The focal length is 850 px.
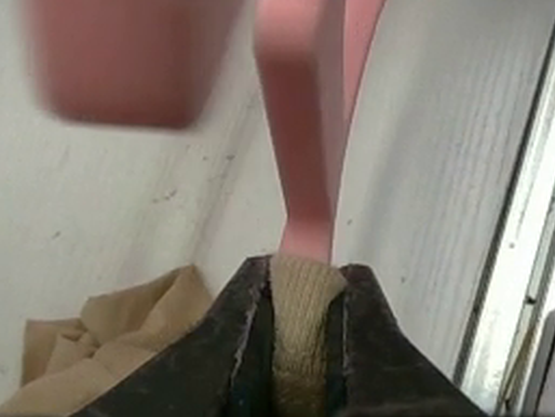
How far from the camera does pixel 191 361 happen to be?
99mm

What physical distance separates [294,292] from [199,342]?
0.02 meters

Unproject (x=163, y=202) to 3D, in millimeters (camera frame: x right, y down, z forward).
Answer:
(-54, -3, 412)

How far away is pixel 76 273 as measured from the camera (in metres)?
0.41

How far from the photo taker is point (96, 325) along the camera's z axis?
0.40 m

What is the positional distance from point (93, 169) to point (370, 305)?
313mm

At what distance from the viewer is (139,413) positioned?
0.08 m

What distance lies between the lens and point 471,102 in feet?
1.37

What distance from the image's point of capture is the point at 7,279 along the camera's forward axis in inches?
16.08

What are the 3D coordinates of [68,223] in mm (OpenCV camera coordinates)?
(-99, 7, 411)

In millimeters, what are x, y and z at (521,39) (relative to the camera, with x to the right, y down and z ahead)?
(124, -86, 421)

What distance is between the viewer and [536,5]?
423mm

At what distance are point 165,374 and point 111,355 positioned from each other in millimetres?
296

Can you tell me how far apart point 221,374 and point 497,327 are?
1.093ft

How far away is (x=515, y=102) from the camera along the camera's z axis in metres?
0.42

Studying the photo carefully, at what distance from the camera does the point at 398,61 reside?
42.0cm
